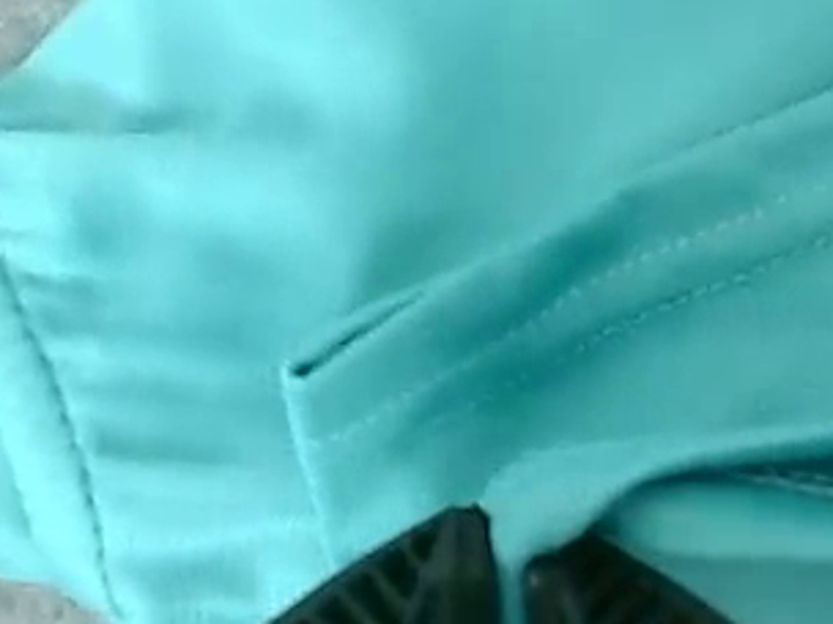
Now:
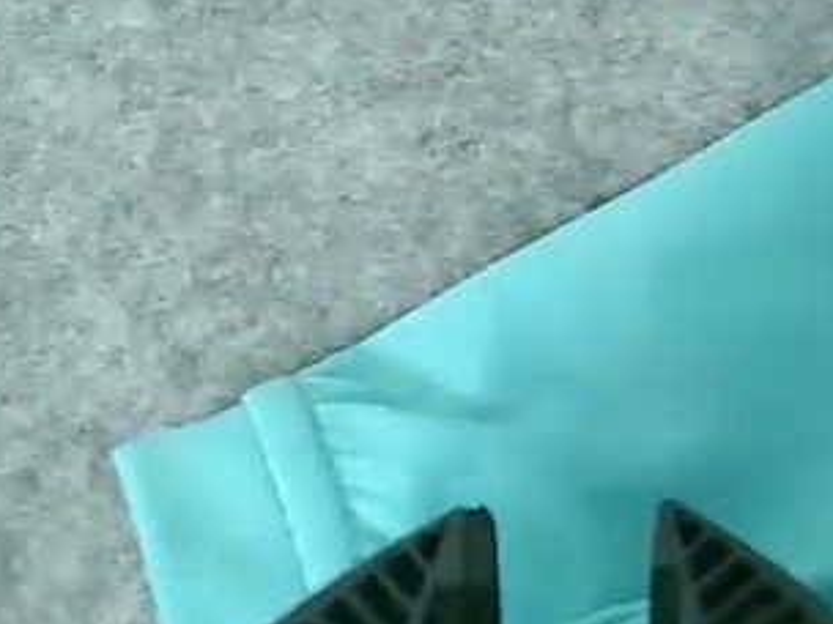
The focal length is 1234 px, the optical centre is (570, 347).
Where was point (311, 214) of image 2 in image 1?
out of view
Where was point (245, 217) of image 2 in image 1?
out of view
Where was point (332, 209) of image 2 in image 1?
out of view
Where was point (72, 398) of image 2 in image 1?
out of view
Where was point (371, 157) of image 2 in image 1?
out of view
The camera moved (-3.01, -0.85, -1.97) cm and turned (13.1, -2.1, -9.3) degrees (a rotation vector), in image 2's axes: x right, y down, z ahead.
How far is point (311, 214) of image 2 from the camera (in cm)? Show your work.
Match in image 1: out of view, so can't triangulate
Estimated depth ~ 20.8 cm
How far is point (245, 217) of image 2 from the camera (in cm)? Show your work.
Match in image 1: out of view, so can't triangulate
Estimated depth ~ 20.9 cm
